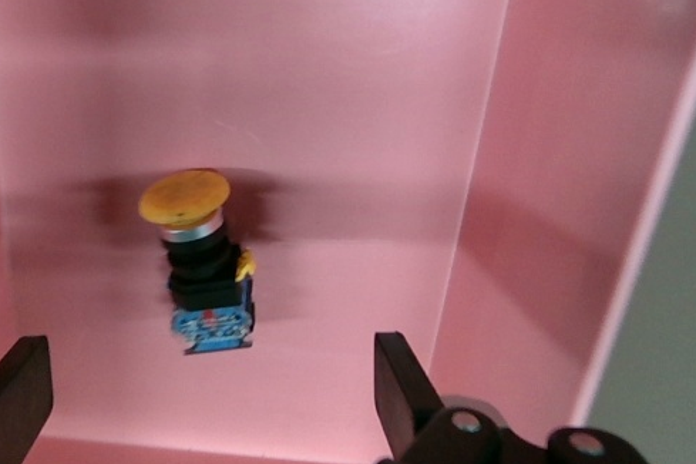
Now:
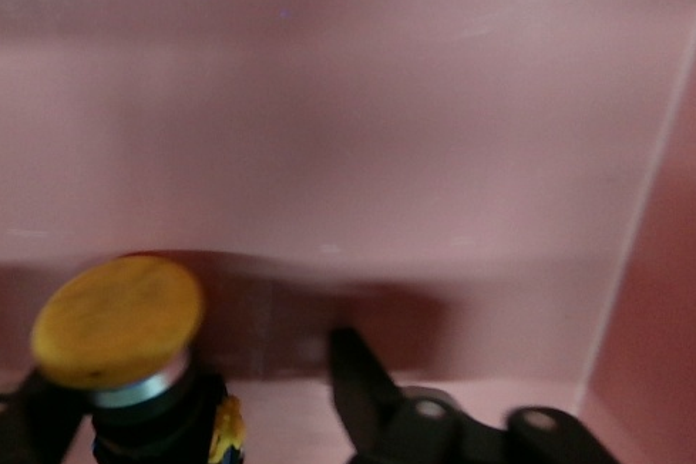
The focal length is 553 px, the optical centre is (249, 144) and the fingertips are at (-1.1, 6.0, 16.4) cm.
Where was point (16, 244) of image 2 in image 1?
[118, 167]
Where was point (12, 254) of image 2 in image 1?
[115, 173]
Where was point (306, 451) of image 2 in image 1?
[293, 301]
